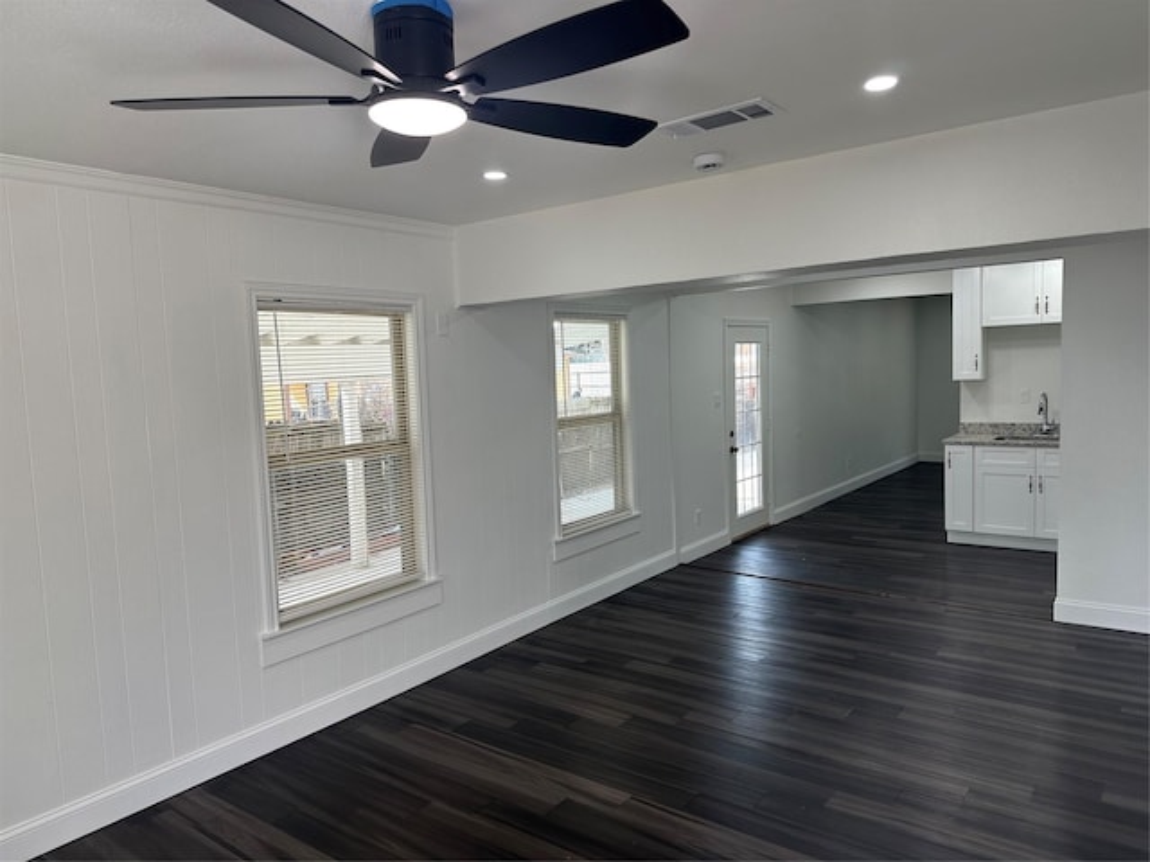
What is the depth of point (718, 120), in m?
2.596
